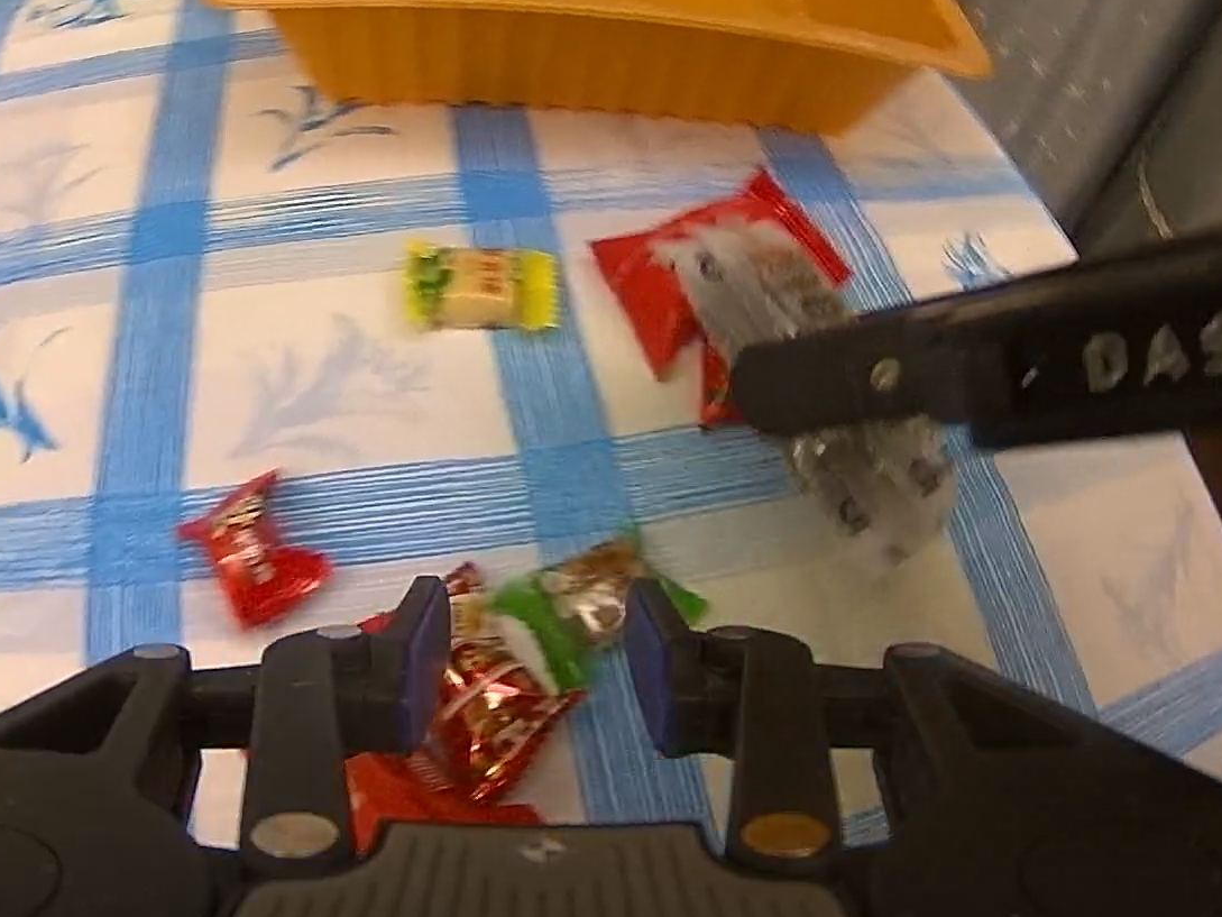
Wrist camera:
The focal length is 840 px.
The red foil snack pack is not as close as the small red candy at (x=250, y=564) to which side edge of the photo, left or right?
left
If this photo were rotated 90 degrees clockwise, would the green-wrapped candy at (x=576, y=597) end up below or above the small red candy at (x=250, y=564)?
below
